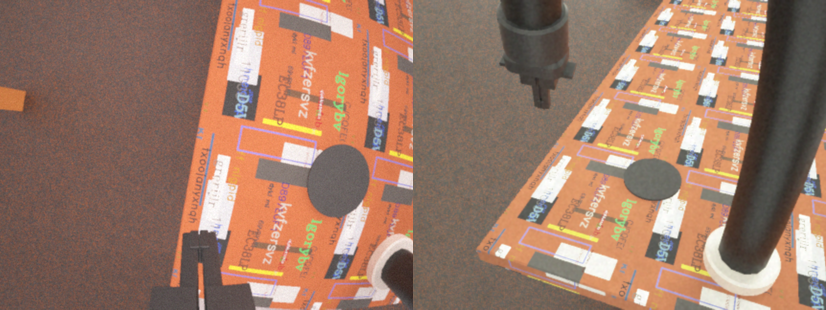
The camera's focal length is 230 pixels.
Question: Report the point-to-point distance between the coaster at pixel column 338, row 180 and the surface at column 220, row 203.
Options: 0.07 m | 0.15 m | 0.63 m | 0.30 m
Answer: 0.15 m

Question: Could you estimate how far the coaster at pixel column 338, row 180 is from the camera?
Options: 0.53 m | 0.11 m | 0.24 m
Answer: 0.24 m

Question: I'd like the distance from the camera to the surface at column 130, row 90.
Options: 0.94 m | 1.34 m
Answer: 0.94 m

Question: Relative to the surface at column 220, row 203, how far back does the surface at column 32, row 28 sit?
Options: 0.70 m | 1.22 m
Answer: 0.70 m

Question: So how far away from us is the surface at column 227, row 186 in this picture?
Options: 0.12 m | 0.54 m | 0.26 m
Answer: 0.26 m

